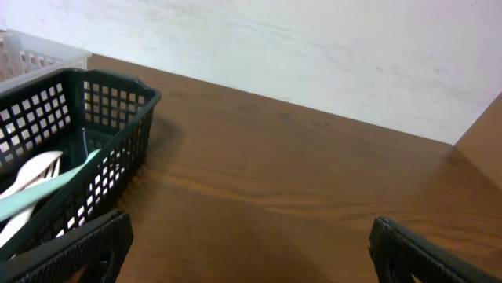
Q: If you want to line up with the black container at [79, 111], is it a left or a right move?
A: left
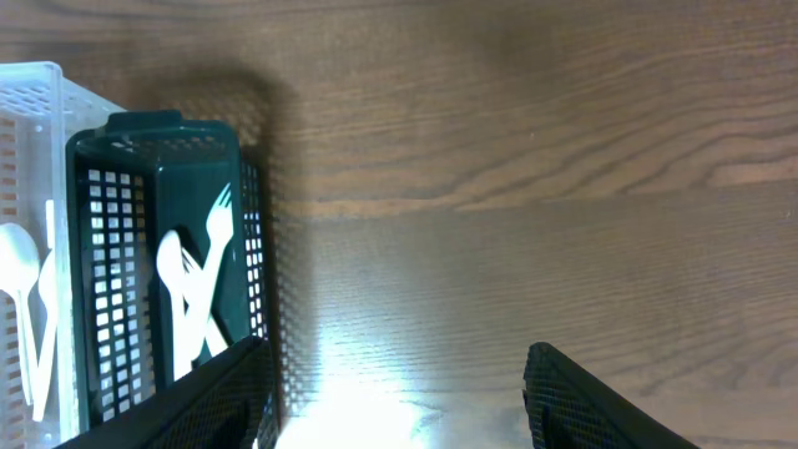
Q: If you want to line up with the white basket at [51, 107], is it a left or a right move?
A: left
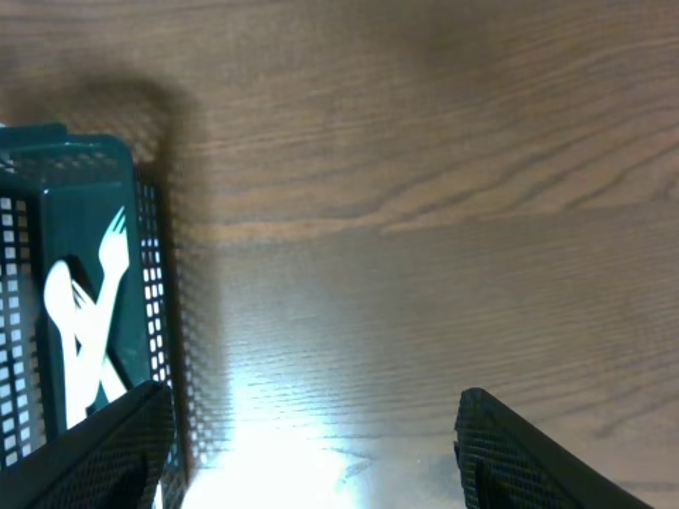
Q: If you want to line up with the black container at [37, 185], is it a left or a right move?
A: left
